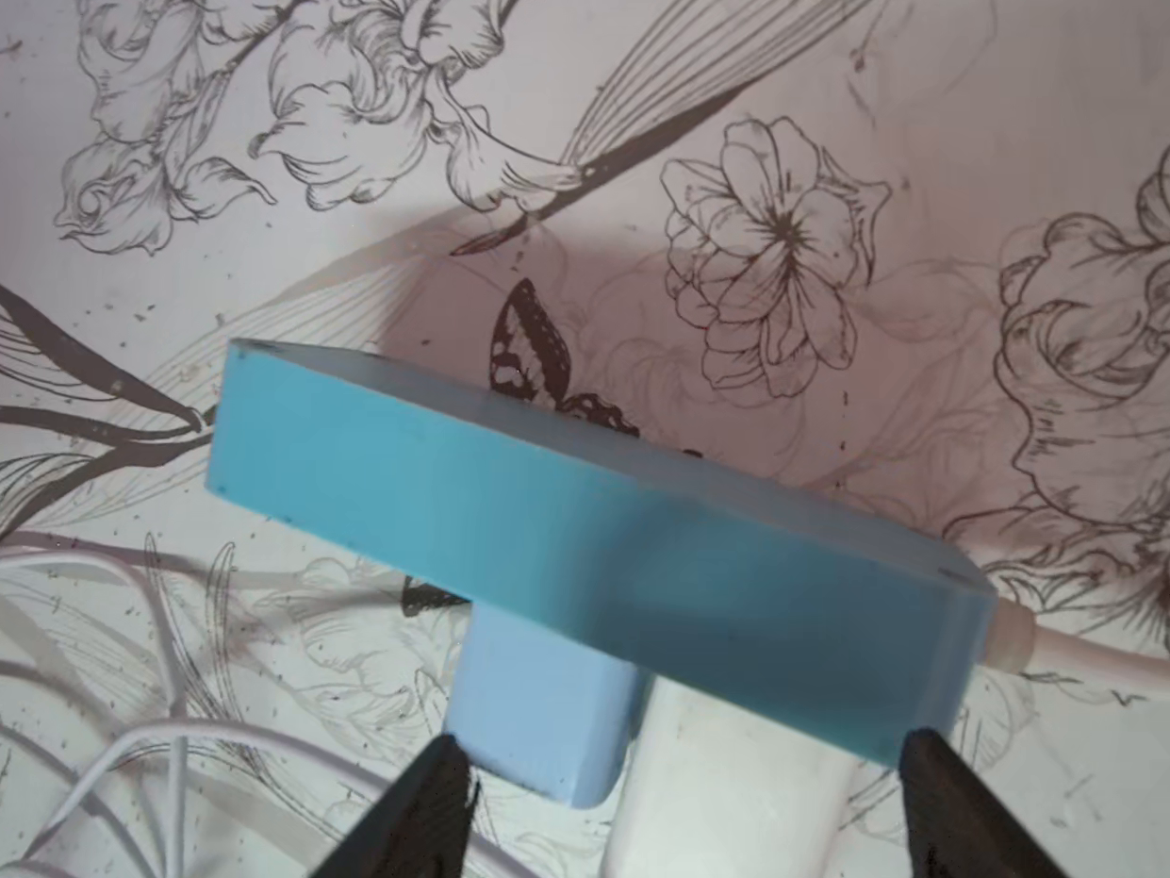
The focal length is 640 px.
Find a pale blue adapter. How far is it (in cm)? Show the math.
Pixel: (538, 717)
Opposite edges: (454, 676), (627, 747)
Size in the image = sqrt((627 - 454)^2 + (747 - 676)^2) = 187 px
True size: about 4.3 cm
Distance from the camera = focal length * true size / size in the image = 640 * 4.3 / 187 = 14.7 cm
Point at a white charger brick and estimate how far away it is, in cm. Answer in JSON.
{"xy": [724, 844], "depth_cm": 13.5}
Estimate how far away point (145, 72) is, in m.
0.200
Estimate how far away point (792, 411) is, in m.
0.156
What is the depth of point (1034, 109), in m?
0.145
